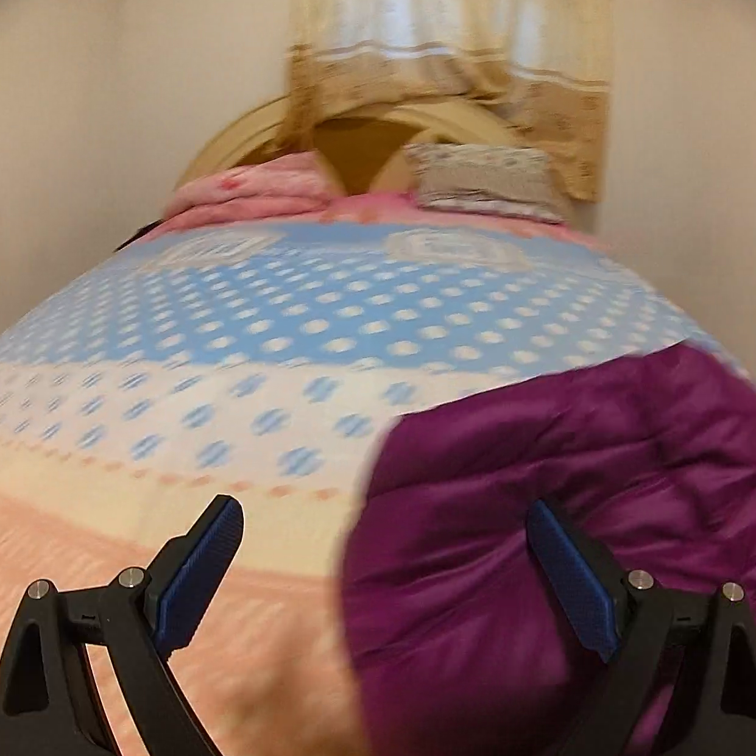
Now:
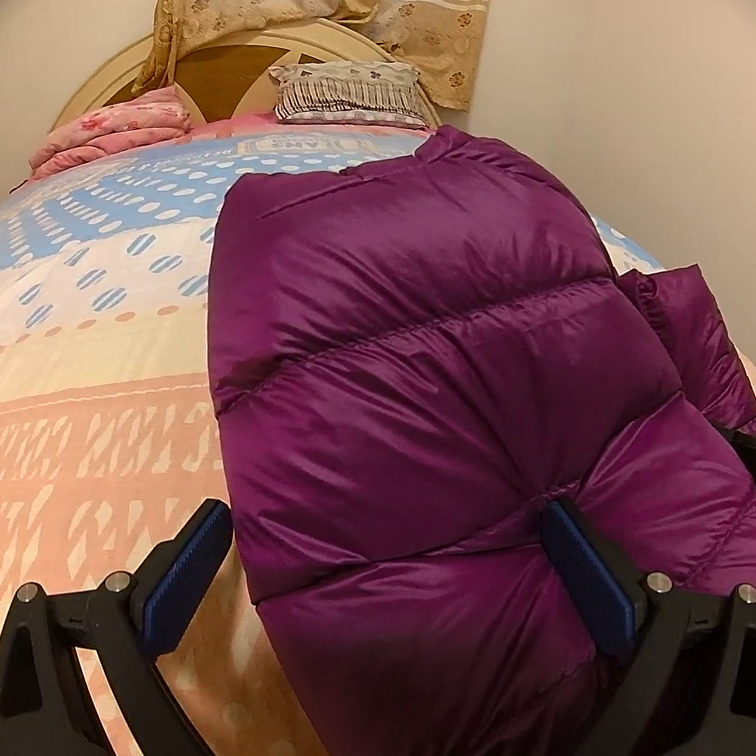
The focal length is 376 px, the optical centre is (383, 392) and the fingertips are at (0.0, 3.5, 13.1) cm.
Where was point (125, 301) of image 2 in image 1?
[319, 471]
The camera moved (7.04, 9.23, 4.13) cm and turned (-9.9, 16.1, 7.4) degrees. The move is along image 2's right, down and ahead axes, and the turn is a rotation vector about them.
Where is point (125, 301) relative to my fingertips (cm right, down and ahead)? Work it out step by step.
Match in image 1: (319, 471)
Lens distortion: too large to triangulate
Estimated depth ~ 22.4 cm
Right of the camera ~ -19.2 cm
Down from the camera ~ -6.8 cm
From the fingertips = (right, down, depth) - fingertips = (-19.2, -6.8, 22.4) - (0.0, 3.5, 13.1) = (-19.2, -10.3, 9.3) cm
Would closing now pinch that exact spot? no
